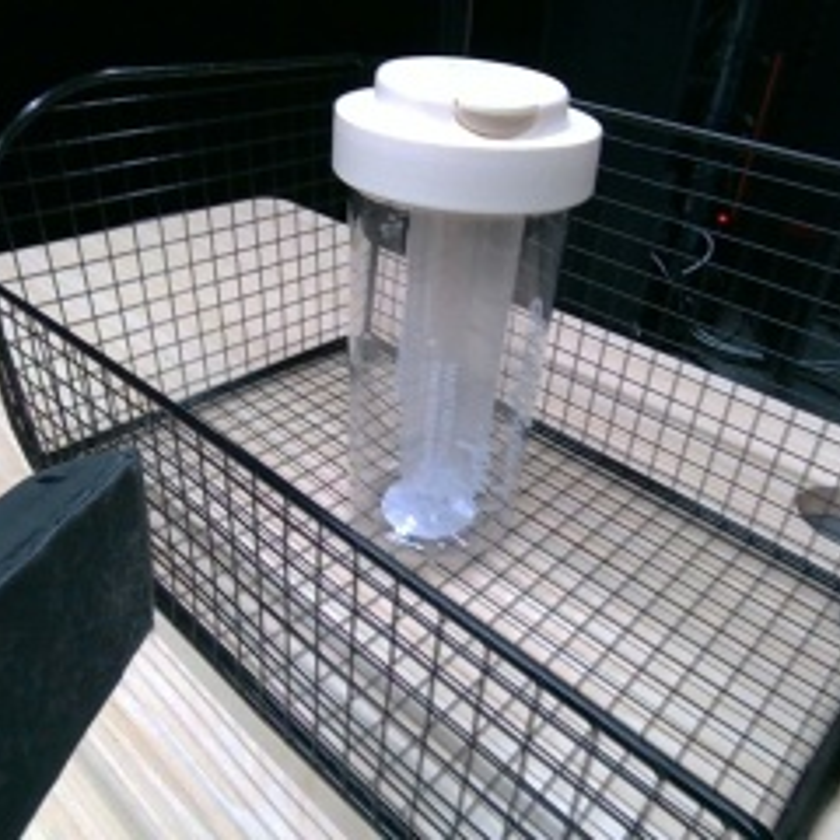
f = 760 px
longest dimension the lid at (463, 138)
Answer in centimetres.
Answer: approximately 7.8 centimetres
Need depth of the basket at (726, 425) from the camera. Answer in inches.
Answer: approximately 16.4 inches
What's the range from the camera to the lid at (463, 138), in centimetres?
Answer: approximately 20.9 centimetres
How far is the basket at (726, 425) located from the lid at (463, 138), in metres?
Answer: approximately 0.269 metres
